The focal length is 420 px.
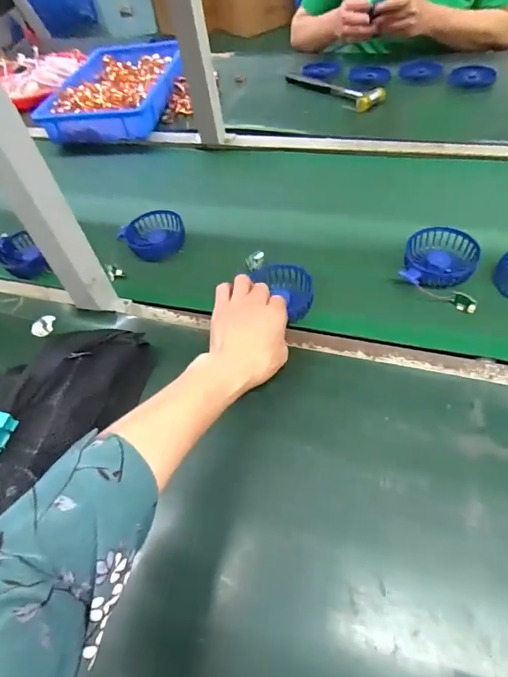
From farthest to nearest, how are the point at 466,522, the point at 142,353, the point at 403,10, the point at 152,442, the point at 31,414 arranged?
the point at 403,10 → the point at 142,353 → the point at 31,414 → the point at 466,522 → the point at 152,442

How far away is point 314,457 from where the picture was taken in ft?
1.410

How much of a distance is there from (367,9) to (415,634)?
101.6 cm

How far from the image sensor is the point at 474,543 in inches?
14.07

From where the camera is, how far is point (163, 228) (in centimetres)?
63.2

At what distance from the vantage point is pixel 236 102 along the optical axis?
2.969ft

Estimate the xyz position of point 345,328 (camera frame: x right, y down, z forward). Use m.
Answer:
(0.177, -0.019, 0.822)

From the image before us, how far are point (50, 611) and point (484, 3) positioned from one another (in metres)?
1.215

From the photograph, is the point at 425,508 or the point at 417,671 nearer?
the point at 417,671

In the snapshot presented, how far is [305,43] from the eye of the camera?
1.026 m

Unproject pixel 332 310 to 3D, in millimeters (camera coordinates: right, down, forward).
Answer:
(154, -54, 833)

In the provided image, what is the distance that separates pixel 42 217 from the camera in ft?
1.431

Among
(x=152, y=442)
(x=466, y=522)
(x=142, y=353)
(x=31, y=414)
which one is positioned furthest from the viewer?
(x=142, y=353)

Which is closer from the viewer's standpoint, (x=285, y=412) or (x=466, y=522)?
(x=466, y=522)

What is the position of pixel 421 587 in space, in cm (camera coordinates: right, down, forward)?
(13.8, 20.5, 34.9)

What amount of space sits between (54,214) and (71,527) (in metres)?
0.333

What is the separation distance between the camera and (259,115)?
0.918 metres

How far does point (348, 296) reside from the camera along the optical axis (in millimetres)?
835

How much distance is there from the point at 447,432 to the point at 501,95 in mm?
735

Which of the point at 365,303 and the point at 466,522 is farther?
the point at 365,303

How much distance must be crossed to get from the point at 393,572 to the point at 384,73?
90.4 centimetres

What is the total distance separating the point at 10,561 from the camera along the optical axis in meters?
0.218

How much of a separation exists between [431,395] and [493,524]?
0.420ft
